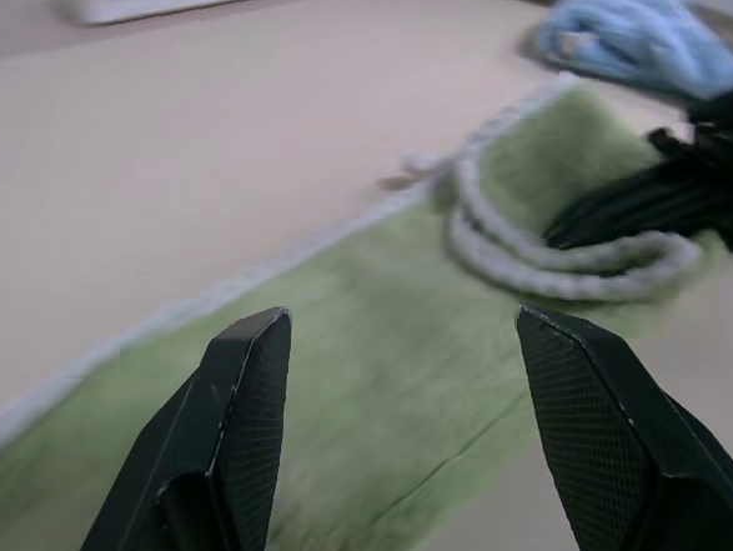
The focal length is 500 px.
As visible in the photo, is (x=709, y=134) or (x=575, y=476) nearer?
(x=575, y=476)

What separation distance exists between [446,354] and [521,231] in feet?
0.237

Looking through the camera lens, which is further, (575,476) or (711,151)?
(711,151)

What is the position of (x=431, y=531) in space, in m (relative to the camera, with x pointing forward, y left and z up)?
(0.128, -0.017, -0.067)

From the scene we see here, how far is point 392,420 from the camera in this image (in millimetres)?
151

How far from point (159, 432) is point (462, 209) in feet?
0.585

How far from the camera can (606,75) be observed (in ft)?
1.243

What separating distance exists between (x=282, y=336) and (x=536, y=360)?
0.170 feet

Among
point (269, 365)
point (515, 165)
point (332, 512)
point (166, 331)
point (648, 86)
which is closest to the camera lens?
point (269, 365)

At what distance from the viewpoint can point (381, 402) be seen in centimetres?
15.5

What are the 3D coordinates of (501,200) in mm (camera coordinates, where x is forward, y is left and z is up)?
(224, -61, 34)

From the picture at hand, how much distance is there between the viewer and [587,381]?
74 mm

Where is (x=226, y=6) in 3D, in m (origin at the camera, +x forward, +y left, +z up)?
(0.464, 0.133, 0.256)

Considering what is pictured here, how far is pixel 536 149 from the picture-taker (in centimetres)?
23.2

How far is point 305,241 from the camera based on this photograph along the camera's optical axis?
0.688ft

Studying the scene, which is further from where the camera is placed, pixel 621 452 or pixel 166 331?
pixel 166 331

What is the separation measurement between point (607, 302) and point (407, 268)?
78 mm

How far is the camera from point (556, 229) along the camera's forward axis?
214 millimetres

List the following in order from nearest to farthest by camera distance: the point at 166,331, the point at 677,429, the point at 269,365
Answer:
the point at 677,429 → the point at 269,365 → the point at 166,331

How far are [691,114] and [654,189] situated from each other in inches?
1.56

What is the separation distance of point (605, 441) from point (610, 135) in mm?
202

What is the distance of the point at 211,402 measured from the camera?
2.62 inches

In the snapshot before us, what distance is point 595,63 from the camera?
1.218 ft
